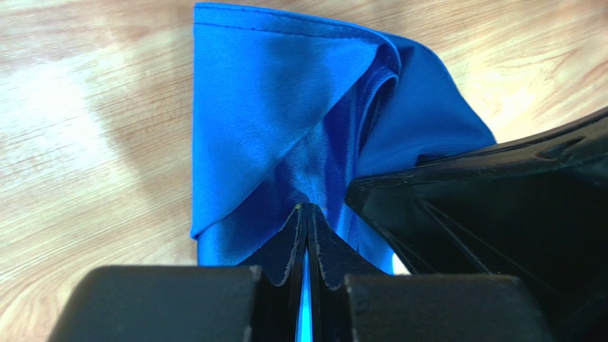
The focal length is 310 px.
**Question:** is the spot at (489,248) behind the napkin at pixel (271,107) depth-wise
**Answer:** no

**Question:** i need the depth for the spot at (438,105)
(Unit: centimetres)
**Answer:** The camera is 11.9cm from the spot at (438,105).

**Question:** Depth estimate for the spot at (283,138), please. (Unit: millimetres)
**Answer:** I'd say 127mm.

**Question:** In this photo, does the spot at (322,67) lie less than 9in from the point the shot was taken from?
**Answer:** yes

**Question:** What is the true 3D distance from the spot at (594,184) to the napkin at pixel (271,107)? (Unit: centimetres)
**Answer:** 9.9cm or so.

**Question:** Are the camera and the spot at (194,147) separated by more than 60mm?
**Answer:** yes

